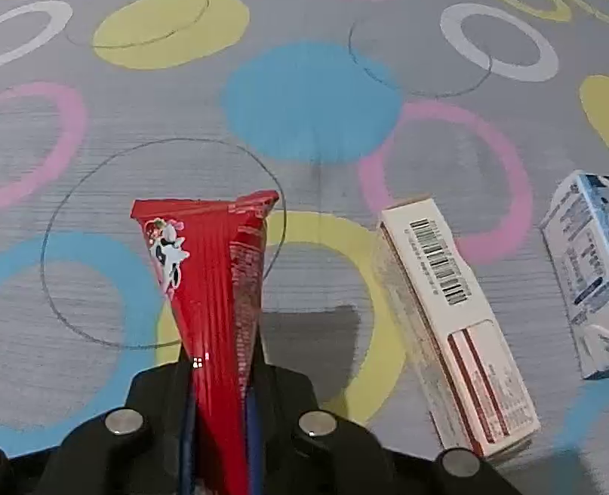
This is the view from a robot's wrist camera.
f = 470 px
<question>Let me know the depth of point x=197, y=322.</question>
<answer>Roughly 9.7 centimetres.</answer>
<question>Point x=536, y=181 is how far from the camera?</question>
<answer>I'd estimate 23.6 centimetres.</answer>
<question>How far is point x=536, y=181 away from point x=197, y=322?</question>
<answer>Close to 21.4 centimetres.</answer>
